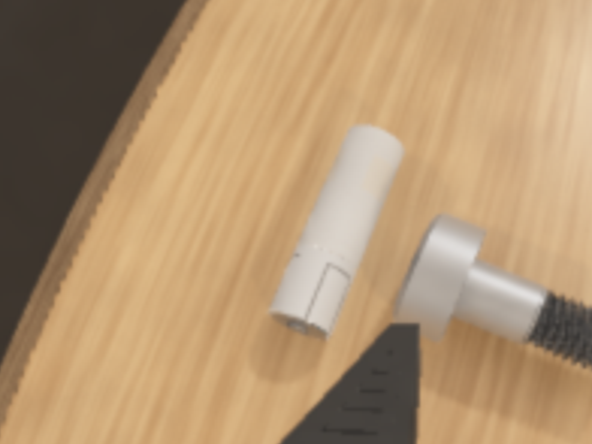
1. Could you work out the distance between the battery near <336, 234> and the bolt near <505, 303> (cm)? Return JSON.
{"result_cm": 5.6}
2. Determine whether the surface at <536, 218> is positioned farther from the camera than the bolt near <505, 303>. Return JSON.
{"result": true}
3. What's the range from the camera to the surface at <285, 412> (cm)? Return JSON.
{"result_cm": 23.5}
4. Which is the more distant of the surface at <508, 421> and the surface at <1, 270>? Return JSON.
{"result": "surface at <1, 270>"}
